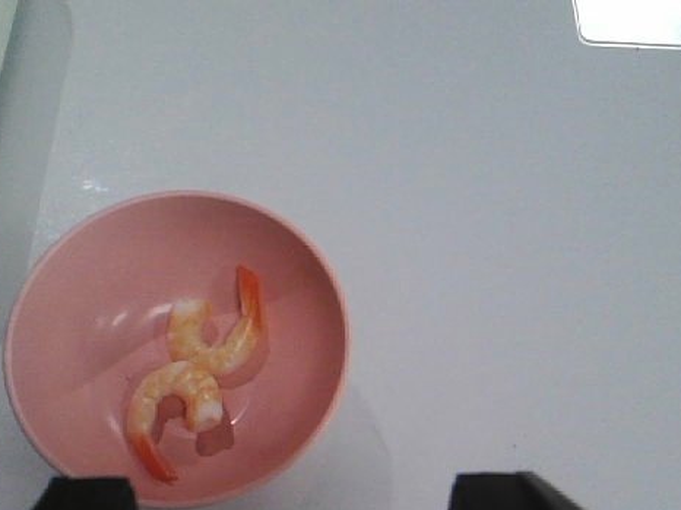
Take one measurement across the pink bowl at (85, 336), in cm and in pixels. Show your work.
Real size: about 13.3 cm
Edge pixels: (24, 286), (334, 408)
Size in pixels = sqrt((334 - 24)^2 + (408 - 286)^2) = 333 px
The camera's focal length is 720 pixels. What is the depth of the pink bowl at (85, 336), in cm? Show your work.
Distance = focal length * real size / size in pixels = 720 * 13.3 / 333 = 28.8 cm
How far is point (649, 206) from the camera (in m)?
0.381
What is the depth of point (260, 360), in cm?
32.7
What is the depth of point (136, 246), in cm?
32.0
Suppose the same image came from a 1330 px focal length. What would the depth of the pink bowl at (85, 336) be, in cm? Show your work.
Distance = focal length * real size / size in pixels = 1330 * 13.3 / 333 = 53.1 cm
